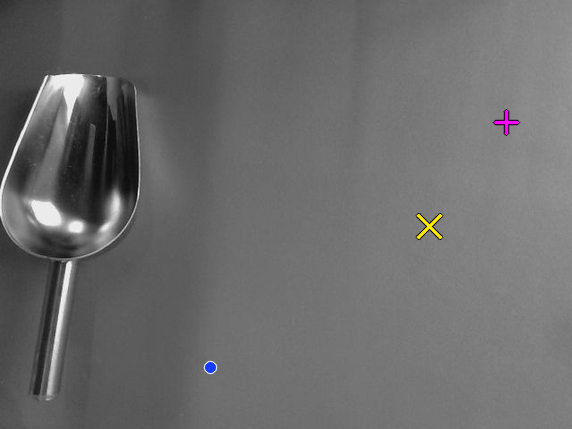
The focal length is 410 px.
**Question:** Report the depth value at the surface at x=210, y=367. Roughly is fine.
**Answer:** 34 cm

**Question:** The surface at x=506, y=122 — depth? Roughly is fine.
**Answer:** 34 cm

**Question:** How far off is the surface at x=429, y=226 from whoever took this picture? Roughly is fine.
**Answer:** 34 cm

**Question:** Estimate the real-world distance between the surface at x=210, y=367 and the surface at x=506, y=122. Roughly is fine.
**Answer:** 32 cm

